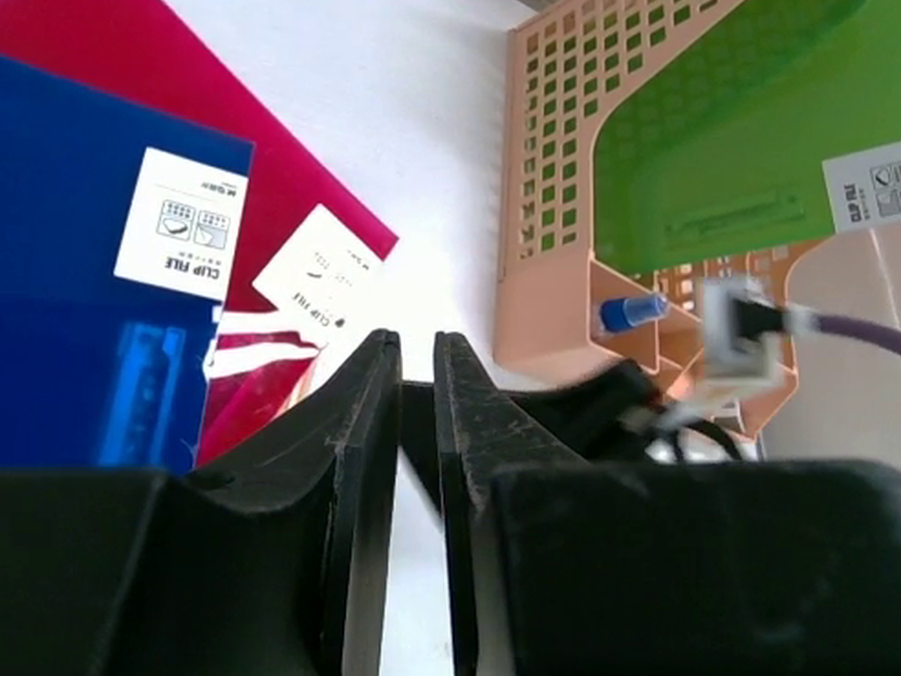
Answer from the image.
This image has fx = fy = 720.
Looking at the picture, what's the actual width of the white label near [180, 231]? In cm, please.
roughly 5.3 cm
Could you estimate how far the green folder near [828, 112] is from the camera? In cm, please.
roughly 48.1 cm
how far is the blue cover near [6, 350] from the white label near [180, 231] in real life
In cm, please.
roughly 9.2 cm
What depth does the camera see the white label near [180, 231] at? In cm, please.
roughly 35.3 cm
